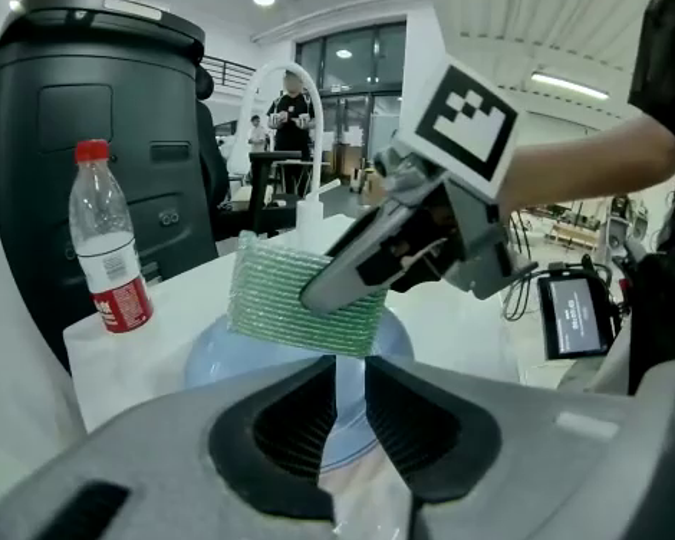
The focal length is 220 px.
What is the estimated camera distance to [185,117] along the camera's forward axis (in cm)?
43.3

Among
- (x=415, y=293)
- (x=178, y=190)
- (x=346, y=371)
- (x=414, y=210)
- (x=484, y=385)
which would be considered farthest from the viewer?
(x=178, y=190)

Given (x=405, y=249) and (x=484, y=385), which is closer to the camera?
(x=484, y=385)

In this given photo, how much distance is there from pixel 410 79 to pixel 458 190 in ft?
18.037

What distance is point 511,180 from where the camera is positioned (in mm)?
121

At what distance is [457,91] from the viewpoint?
0.278ft

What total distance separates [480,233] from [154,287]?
1.310 ft

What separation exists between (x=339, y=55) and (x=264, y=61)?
243.5 centimetres

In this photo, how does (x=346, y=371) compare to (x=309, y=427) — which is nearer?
(x=309, y=427)

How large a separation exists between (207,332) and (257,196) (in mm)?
688

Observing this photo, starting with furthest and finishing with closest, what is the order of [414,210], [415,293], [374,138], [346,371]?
[374,138] > [415,293] > [346,371] > [414,210]

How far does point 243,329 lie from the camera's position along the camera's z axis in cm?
16.5

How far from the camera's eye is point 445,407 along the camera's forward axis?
5.7cm

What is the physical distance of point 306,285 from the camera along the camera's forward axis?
0.528 ft

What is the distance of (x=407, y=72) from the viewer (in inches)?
136.89

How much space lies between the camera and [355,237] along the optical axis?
0.607ft

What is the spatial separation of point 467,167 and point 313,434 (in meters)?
0.147

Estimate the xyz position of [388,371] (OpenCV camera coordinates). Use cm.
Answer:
(2.1, 4.4, 8.8)

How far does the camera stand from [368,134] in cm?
492.7

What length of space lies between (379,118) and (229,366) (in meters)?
5.993

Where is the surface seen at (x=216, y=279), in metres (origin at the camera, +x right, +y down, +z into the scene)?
(-0.202, 0.018, 0.341)

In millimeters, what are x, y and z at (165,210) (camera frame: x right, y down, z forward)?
(-434, -141, 460)

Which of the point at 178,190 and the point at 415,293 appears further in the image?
the point at 178,190
